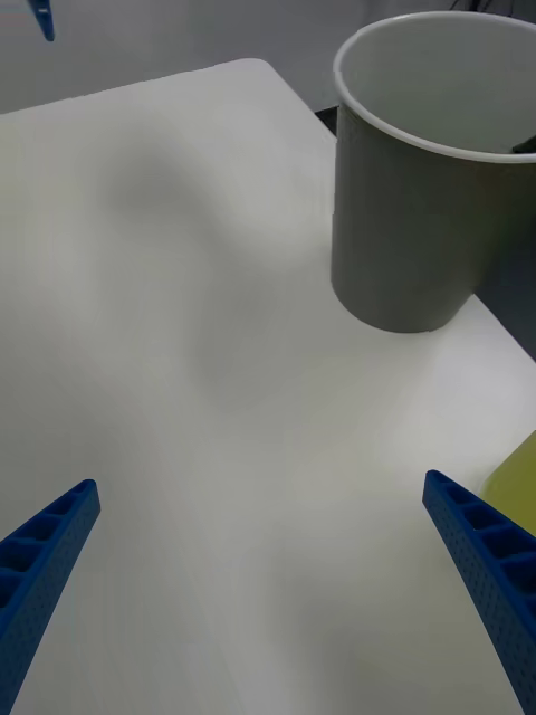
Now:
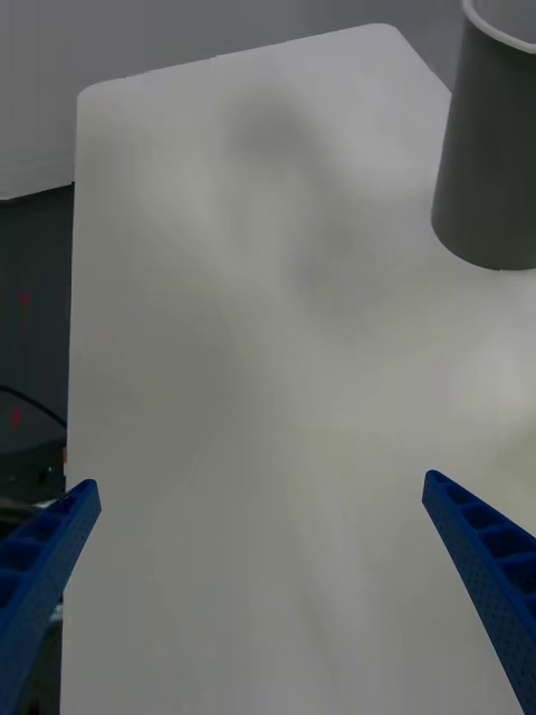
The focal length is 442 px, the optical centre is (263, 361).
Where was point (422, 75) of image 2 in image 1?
[303, 114]
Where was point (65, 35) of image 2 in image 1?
out of view
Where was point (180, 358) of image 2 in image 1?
[65, 485]
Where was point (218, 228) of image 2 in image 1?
[97, 309]
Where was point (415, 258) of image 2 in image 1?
[319, 327]
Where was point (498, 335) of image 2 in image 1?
[413, 409]
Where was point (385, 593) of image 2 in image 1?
out of view
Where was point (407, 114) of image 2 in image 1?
[292, 158]
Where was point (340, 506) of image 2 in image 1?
[272, 650]
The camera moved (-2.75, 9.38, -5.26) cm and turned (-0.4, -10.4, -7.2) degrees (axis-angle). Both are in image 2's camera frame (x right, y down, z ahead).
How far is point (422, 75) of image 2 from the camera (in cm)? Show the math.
In image 1: (303, 114)
Lens distortion: too large to triangulate
Depth by eye ≈ 71.8 cm
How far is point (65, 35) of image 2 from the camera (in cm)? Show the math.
In image 1: out of view, so can't triangulate
Depth by eye ≈ 142.5 cm
